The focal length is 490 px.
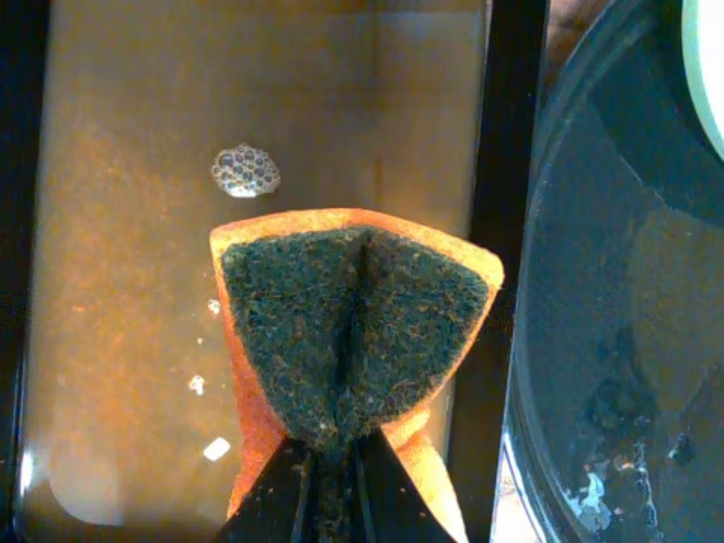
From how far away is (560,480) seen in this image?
0.689ft

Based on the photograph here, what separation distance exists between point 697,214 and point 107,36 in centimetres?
25.0

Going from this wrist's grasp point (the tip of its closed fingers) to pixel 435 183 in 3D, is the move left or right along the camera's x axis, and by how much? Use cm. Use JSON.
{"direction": "right", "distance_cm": 3.6}

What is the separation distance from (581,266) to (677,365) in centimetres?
6.1

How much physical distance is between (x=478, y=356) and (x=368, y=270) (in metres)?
0.11

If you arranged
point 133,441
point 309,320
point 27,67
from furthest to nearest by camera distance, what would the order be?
point 133,441, point 27,67, point 309,320

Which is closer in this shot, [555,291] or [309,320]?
[309,320]

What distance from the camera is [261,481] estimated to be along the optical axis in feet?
0.22

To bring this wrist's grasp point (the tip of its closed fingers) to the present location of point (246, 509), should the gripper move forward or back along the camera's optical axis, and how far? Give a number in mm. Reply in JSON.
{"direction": "back", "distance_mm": 34}

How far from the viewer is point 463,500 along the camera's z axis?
0.19 meters

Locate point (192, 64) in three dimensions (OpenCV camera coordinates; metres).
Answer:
(-0.067, -0.082, 0.189)

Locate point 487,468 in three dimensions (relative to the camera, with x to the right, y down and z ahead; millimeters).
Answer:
(44, 69, 174)

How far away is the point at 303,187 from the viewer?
196 mm

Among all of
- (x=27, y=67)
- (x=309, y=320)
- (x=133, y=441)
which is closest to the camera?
(x=309, y=320)

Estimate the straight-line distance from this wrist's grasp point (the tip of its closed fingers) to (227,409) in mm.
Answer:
115

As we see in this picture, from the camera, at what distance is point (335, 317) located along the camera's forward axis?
0.09m

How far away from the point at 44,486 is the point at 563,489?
21.5 cm

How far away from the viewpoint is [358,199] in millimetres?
198

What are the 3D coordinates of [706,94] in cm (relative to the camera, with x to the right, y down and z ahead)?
(13.1, -6.7, 19.3)

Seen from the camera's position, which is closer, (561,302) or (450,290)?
(450,290)

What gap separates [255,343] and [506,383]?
11.2cm

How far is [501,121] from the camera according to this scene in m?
0.19

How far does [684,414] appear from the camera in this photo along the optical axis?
215 millimetres

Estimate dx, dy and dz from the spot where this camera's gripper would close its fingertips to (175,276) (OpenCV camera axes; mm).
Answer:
(-68, -32, 97)

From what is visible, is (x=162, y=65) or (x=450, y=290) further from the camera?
(x=162, y=65)

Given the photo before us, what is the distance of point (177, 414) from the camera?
19.4cm

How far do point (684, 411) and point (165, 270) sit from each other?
0.23 meters
